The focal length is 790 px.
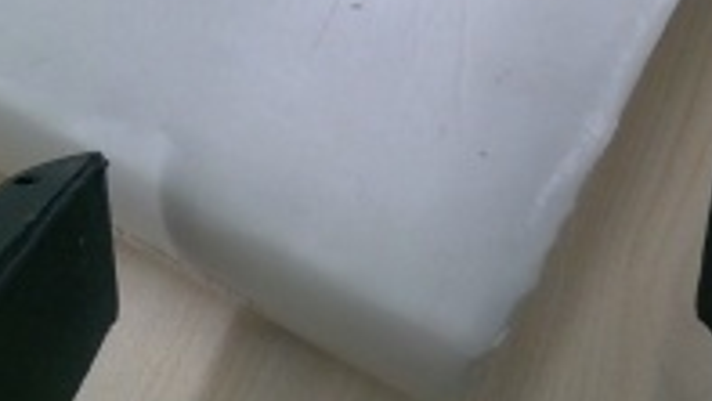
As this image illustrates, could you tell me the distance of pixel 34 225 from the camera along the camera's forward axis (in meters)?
0.08

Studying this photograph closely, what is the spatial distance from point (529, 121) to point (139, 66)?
57 millimetres

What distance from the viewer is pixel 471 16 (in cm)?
11.1

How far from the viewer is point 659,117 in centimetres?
16.6

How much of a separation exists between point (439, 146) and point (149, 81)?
0.143ft

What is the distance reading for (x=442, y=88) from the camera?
11.1 centimetres

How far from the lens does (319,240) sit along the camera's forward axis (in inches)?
4.41

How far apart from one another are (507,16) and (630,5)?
0.02 m

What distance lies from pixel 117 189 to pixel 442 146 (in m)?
0.05

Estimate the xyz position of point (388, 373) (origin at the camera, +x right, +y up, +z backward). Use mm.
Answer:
(5, -26, -120)

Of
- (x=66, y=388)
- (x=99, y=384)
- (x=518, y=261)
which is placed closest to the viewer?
(x=66, y=388)

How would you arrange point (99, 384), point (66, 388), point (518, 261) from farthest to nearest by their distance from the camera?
1. point (99, 384)
2. point (518, 261)
3. point (66, 388)

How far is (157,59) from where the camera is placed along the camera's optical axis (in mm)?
115

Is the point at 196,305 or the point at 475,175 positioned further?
the point at 196,305

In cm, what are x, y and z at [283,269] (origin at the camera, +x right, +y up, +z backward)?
(-1.1, -1.0, -11.5)

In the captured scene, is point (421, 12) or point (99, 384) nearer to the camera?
point (421, 12)

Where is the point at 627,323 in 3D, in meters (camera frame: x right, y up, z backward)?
(0.051, -0.023, -0.151)

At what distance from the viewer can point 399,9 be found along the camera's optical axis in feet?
0.37

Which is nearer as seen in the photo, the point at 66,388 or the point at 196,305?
the point at 66,388

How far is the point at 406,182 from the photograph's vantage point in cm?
11.1

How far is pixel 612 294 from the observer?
15.3 cm

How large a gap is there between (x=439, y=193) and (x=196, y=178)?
35 millimetres
